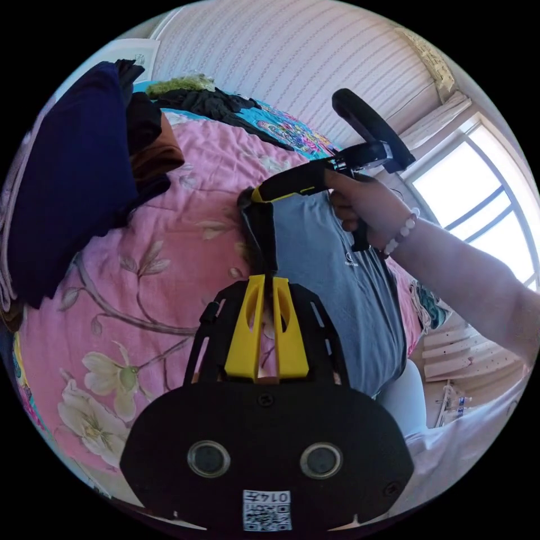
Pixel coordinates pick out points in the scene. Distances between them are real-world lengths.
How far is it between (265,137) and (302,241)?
1.622 ft

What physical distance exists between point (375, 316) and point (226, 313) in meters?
0.39

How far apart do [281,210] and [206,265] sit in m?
0.19

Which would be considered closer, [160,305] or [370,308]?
[160,305]

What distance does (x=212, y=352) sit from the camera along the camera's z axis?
0.07 metres

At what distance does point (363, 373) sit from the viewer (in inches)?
9.85

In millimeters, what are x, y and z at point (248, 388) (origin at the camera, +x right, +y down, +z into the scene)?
(-9, 41, 48)

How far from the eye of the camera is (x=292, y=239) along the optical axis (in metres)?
0.28

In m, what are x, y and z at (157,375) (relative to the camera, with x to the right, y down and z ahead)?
(-0.115, 0.100, 0.112)

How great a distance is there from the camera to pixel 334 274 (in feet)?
1.00

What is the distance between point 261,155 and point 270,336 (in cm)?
45.2

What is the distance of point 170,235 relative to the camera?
178 millimetres

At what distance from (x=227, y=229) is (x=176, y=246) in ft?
0.25

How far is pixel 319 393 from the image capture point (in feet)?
0.15

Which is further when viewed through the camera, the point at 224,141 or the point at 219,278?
the point at 224,141

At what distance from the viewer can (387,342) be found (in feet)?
1.09

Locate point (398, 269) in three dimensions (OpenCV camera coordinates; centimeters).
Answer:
(59.4, -2.6, 60.9)

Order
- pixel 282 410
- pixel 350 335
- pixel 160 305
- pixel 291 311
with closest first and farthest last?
pixel 282 410 → pixel 291 311 → pixel 160 305 → pixel 350 335

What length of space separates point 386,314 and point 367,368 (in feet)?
0.61

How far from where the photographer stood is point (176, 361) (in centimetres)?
12.8

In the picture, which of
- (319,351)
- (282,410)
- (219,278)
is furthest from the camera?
(219,278)

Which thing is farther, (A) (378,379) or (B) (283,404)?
(A) (378,379)

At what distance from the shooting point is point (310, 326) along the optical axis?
80mm
